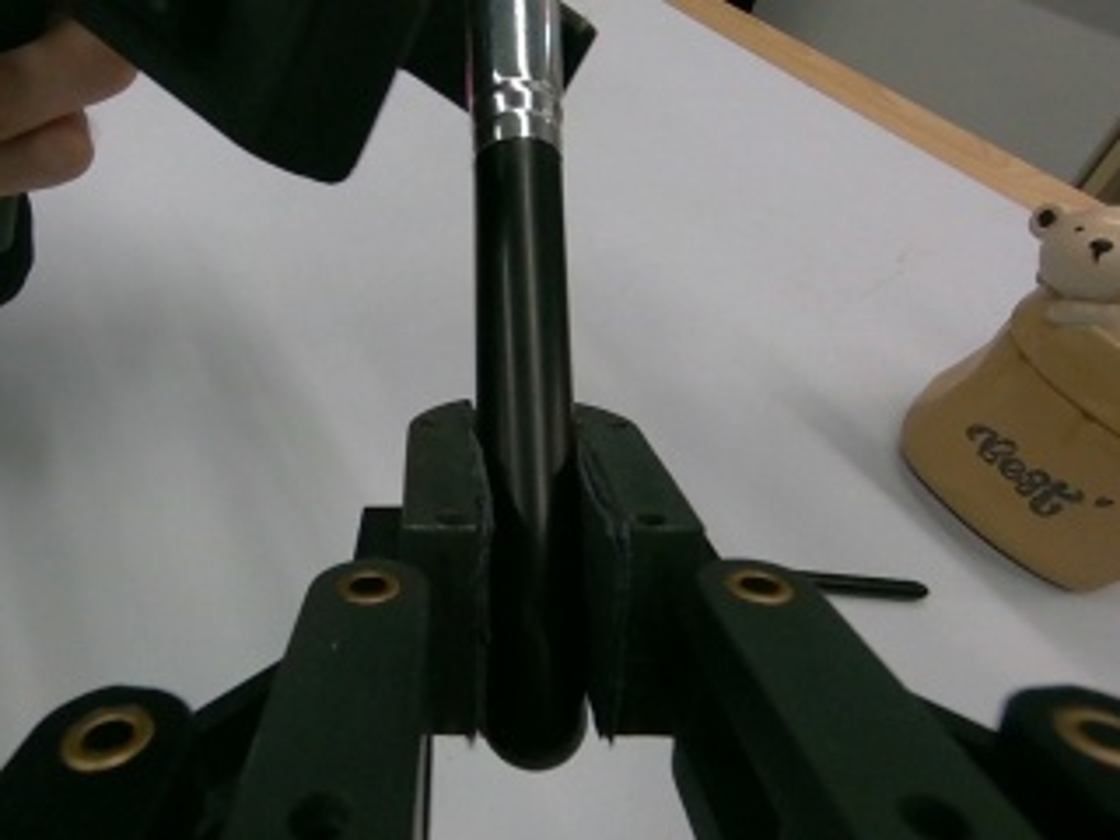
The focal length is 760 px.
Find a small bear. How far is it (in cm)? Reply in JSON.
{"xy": [1114, 250], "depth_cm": 18.9}
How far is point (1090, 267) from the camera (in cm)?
19.3
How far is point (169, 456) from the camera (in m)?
0.251
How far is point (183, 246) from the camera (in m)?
0.327
